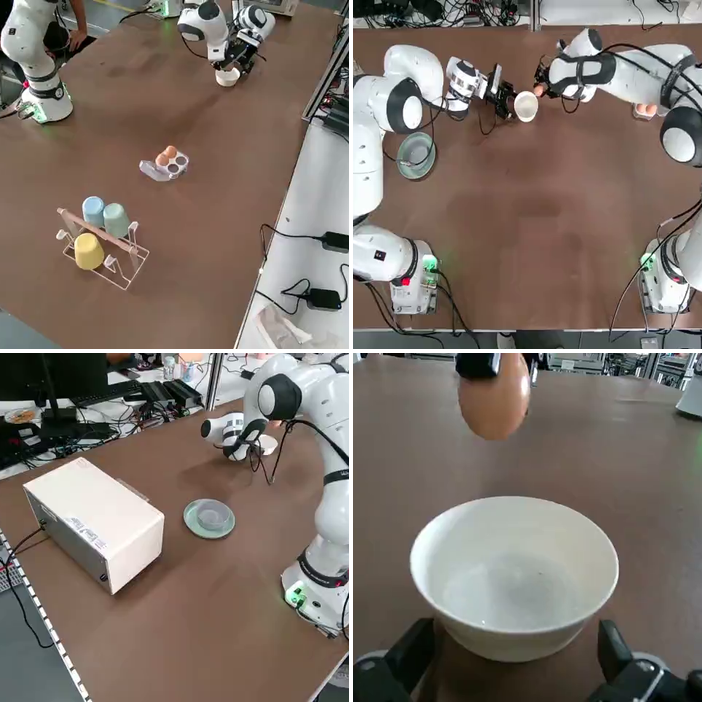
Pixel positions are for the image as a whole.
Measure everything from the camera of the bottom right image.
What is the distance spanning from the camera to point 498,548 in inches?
7.84

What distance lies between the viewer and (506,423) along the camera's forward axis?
19.8cm

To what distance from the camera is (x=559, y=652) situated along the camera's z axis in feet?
0.53

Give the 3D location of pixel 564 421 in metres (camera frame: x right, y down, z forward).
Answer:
(0.075, -0.215, 0.574)

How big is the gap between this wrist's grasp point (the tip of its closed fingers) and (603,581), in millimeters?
53

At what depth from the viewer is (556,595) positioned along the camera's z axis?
18.3 cm

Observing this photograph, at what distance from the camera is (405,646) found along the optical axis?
0.368ft

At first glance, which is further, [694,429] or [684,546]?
[694,429]

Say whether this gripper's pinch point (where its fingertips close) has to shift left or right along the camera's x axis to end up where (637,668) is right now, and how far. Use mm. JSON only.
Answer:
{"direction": "right", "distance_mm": 43}

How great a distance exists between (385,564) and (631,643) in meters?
0.18

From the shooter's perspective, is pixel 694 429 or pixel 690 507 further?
pixel 694 429

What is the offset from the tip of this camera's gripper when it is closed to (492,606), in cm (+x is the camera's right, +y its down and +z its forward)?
(-1.6, -0.4, 2.0)

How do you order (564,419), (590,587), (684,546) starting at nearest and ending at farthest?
(590,587) < (684,546) < (564,419)

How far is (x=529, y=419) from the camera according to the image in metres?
0.57

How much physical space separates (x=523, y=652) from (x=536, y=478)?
0.816ft

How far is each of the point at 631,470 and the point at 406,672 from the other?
37.1cm

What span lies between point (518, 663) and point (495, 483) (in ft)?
0.71

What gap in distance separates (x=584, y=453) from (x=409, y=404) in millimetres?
394

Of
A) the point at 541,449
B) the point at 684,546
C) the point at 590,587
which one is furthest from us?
the point at 541,449

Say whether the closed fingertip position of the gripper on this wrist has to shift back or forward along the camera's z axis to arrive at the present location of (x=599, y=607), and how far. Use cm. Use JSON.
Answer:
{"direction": "back", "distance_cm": 2.3}

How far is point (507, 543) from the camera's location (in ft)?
0.66

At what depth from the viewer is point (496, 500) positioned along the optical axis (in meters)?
0.19

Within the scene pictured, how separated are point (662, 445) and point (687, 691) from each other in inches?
19.68

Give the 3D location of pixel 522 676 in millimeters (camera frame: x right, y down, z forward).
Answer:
(-3, 80, 150)

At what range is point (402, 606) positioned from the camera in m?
0.18

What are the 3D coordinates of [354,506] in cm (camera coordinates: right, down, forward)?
(-16.4, -2.0, 26.9)

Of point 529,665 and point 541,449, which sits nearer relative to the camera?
point 529,665
